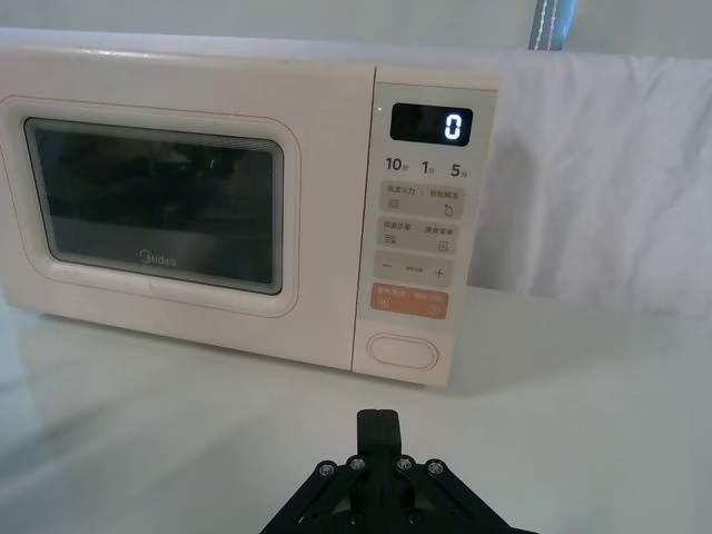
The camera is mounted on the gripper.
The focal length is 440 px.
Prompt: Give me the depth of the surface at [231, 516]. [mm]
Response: Depth: 259 millimetres.

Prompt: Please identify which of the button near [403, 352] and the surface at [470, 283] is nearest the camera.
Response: The button near [403, 352].

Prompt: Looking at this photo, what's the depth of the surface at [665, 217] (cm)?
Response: The camera is 59.4 centimetres from the surface at [665, 217].

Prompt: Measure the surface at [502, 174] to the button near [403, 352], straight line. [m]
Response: roughly 0.383 metres

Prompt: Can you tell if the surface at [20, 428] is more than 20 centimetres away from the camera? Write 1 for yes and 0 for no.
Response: 1

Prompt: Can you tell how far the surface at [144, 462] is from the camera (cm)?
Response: Its depth is about 29.0 centimetres.

